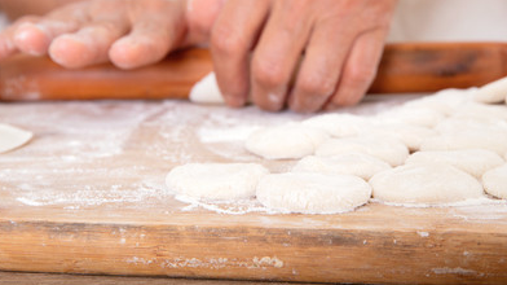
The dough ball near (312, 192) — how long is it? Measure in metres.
0.050 metres

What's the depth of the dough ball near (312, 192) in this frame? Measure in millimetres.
424 millimetres

